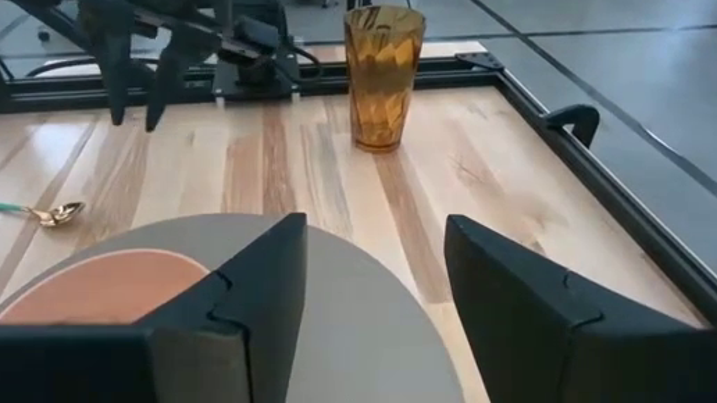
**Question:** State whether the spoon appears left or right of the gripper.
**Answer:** Left

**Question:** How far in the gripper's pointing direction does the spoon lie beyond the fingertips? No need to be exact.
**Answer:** Around 30 centimeters

